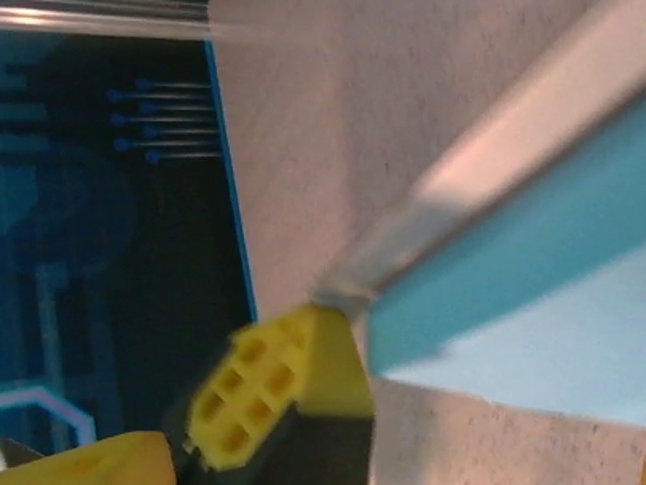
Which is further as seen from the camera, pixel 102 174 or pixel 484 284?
pixel 102 174

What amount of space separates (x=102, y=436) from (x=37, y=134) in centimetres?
38.8

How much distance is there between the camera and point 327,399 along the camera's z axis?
0.20 m

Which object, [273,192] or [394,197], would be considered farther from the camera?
[273,192]

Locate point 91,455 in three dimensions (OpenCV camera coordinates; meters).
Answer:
(-0.031, 0.029, 0.088)

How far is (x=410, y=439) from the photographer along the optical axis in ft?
1.53

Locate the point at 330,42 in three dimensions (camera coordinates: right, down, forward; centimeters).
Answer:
(0.8, -17.1, 53.3)

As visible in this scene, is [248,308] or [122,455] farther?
[248,308]

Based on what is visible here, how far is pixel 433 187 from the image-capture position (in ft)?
0.51

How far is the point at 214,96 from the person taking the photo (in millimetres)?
948

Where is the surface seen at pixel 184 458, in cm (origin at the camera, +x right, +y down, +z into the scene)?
(-4.6, 7.3, 21.8)

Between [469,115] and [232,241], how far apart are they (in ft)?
1.90

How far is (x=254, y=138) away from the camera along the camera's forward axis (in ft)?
2.48

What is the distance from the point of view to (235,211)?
89.7 centimetres

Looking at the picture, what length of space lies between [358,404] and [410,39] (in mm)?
285

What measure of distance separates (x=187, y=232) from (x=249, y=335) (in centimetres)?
66.9

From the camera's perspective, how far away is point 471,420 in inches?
15.32

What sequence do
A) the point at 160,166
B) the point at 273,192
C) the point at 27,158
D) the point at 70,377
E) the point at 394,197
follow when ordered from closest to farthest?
the point at 394,197 → the point at 273,192 → the point at 70,377 → the point at 27,158 → the point at 160,166

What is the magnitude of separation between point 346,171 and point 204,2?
1.779ft

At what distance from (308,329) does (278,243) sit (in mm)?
497

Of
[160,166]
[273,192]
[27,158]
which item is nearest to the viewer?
[273,192]

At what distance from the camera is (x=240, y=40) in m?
0.78

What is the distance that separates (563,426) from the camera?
1.024 feet
